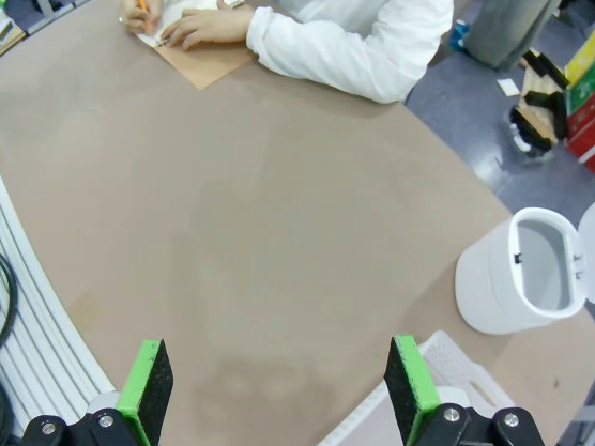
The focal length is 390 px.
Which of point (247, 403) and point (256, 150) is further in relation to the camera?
point (256, 150)

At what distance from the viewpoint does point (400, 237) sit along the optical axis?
526mm

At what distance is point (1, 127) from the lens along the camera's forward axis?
1.731 ft

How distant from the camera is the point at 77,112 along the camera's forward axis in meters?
0.551

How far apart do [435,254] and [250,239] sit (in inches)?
10.05

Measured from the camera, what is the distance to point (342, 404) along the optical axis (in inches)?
17.11

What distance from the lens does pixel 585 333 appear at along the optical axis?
501 mm

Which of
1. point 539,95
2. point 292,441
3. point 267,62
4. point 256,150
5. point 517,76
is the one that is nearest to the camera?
point 292,441

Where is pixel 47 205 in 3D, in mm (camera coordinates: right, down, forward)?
(-364, -28, 487)

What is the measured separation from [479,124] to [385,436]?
1.783 meters

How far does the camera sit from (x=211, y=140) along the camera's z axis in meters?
0.551

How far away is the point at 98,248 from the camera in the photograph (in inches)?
18.63

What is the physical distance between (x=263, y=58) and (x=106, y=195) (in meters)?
0.321

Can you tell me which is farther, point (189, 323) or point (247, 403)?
point (189, 323)

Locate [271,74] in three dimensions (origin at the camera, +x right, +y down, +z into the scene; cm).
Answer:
(-4.2, -24.6, 61.1)

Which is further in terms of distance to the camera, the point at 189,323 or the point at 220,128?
the point at 220,128

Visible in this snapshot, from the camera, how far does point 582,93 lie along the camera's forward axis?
183.6 centimetres

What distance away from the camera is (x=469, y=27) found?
2028 millimetres

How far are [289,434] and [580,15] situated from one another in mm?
4179

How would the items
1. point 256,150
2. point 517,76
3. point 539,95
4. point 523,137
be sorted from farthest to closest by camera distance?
point 517,76
point 539,95
point 523,137
point 256,150

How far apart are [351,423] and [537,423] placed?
0.314 meters

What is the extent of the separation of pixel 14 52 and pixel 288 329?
76.6 cm

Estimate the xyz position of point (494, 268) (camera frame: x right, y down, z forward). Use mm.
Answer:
(229, 51, 410)
